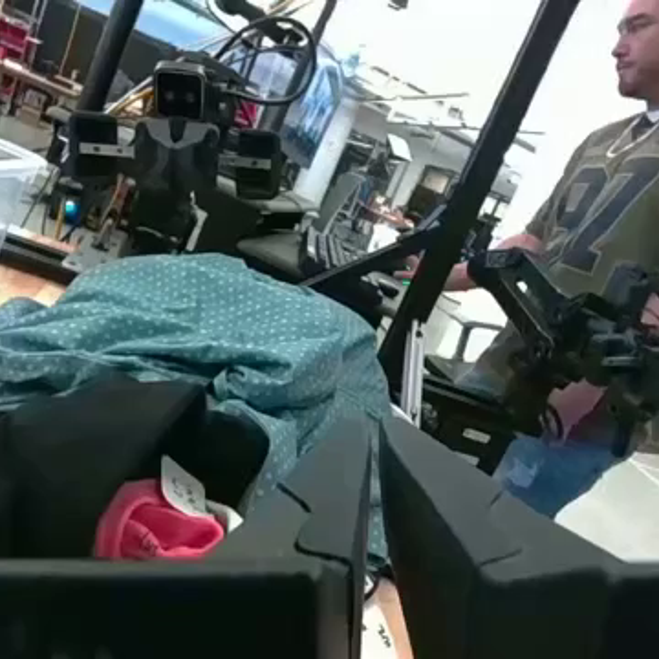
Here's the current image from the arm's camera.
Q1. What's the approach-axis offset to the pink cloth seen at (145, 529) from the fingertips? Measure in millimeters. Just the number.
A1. 138

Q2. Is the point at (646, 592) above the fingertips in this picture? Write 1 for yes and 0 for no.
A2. 0

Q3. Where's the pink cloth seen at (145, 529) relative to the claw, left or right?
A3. left

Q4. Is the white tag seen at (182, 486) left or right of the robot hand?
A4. left

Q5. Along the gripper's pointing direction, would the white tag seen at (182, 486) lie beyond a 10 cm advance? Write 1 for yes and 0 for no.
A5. 1

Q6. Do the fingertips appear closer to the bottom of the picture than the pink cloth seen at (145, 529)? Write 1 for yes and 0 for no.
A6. 0

